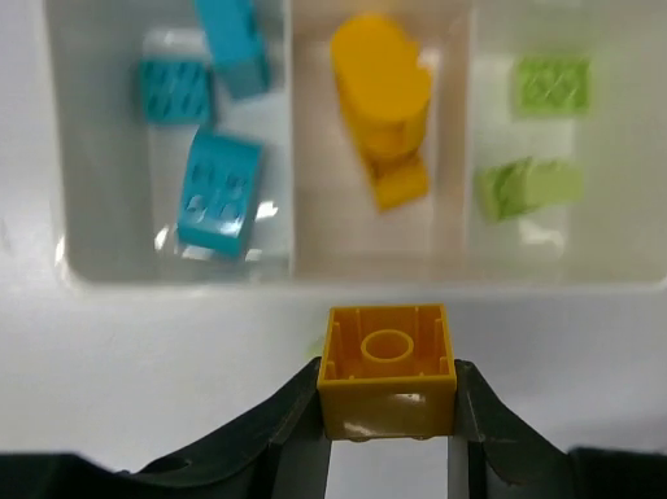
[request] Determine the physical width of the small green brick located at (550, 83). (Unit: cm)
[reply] Roughly 3.2 cm
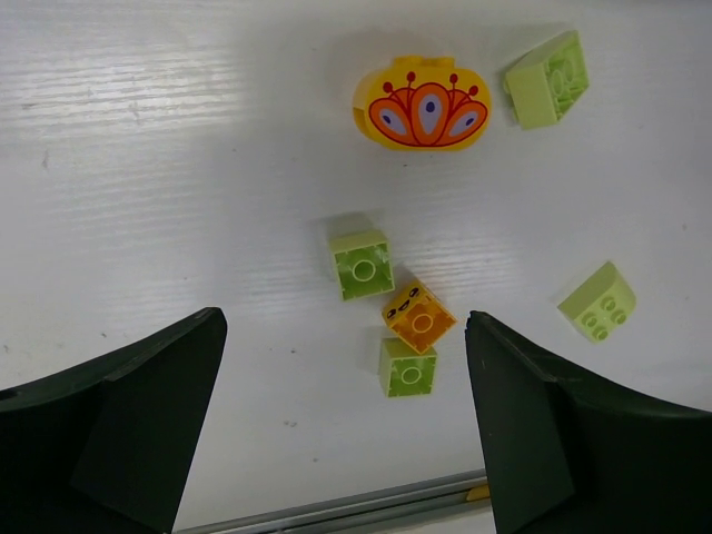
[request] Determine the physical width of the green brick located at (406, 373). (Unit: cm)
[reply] Roughly 3.6 cm
